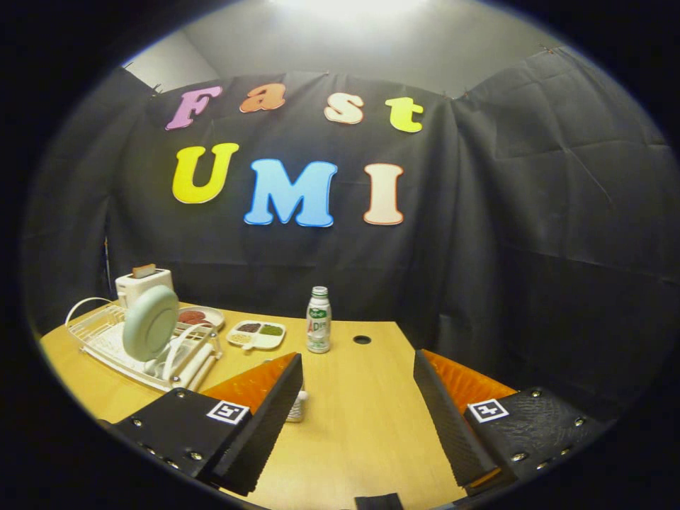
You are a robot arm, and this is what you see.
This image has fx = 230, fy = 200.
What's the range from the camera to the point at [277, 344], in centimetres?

Approx. 56.9 cm.

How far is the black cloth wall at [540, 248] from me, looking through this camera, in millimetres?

Approx. 492 mm.

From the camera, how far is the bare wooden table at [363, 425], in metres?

Approx. 0.295 m.

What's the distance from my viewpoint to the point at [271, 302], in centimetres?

Approx. 90.7 cm.

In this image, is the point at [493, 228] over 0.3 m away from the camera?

Yes.

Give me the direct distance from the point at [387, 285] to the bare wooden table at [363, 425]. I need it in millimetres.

Approx. 698 mm.

